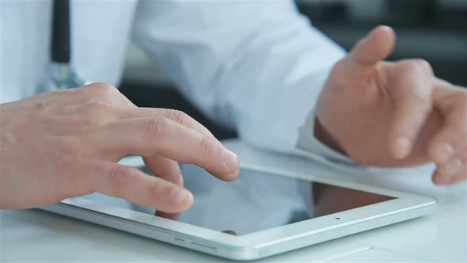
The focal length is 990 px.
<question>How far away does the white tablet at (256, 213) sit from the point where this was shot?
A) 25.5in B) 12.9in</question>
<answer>A) 25.5in</answer>
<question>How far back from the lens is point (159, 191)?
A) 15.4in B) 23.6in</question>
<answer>B) 23.6in</answer>
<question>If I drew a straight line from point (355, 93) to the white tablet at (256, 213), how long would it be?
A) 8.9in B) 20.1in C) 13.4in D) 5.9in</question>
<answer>A) 8.9in</answer>
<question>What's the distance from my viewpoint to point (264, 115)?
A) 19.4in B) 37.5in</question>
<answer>B) 37.5in</answer>
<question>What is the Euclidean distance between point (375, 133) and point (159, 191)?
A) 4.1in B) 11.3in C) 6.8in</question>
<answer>B) 11.3in</answer>
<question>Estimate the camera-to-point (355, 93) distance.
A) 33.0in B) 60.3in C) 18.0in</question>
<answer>A) 33.0in</answer>
